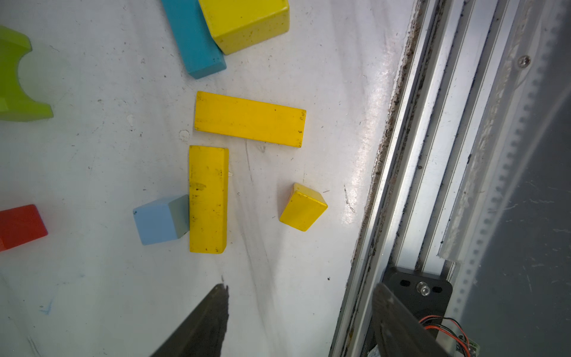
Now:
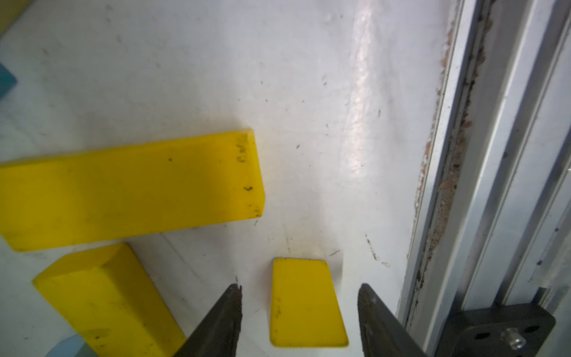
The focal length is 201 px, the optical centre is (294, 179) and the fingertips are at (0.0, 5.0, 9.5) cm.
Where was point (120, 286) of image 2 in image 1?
[225, 161]
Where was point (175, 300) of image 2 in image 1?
[233, 192]
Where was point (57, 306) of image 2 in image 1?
[192, 162]
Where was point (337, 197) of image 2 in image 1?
[334, 158]
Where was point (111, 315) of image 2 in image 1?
[211, 177]
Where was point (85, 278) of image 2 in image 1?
[213, 151]
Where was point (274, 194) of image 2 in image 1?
[305, 146]
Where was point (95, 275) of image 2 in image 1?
[219, 151]
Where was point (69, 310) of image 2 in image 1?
[195, 166]
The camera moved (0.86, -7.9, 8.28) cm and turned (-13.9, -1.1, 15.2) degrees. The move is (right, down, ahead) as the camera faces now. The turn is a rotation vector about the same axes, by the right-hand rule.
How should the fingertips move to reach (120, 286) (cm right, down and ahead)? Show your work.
In image 1: (225, 161)
Lens distortion: small
Corrected for the turn = (225, 161) rotated by (13.9, 1.1, -15.2) degrees = (218, 130)
Disparity in y = 130 - 286 = -156 px
Pixels from centre = 130 - 179 = -49 px
Depth = (focal length · move down - pixels from centre · move ahead) / disparity = (201 · (-7.9) - (-49) · 8.28) / (-156) = (-1587.9 - (-405.72)) / (-156) = -1182.18 / (-156) = 7.6 cm
Right of the camera ≈ -6.6 cm
Down from the camera ≈ 3.8 cm
From the fingertips = (right, down, depth) - fingertips = (-6.6, 3.8, 7.6) - (0.0, 5.0, 9.5) = (-6.6, -1.2, -1.9) cm
Is that point where the fingertips would close? no
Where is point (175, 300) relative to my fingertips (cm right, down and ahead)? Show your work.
In image 1: (233, 192)
Lens distortion: small
Corrected for the turn = (233, 192) rotated by (13.9, 1.1, -15.2) degrees = (236, 159)
Disparity in y = 159 - 300 = -141 px
Pixels from centre = 159 - 179 = -20 px
Depth = (focal length · move down - pixels from centre · move ahead) / disparity = (201 · (-7.9) - (-20) · 8.28) / (-141) = (-1587.9 - (-165.6)) / (-141) = -1422.3 / (-141) = 10.1 cm
Right of the camera ≈ -6.1 cm
Down from the camera ≈ 5.8 cm
From the fingertips = (right, down, depth) - fingertips = (-6.1, 5.8, 10.1) - (0.0, 5.0, 9.5) = (-6.1, 0.8, 0.6) cm
Is that point where the fingertips would close? no
